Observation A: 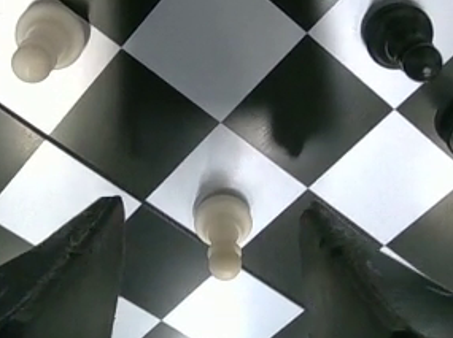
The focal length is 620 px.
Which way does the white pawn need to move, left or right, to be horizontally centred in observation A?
Right
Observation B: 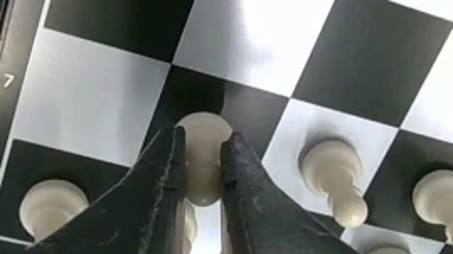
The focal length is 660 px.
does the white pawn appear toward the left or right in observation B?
Right
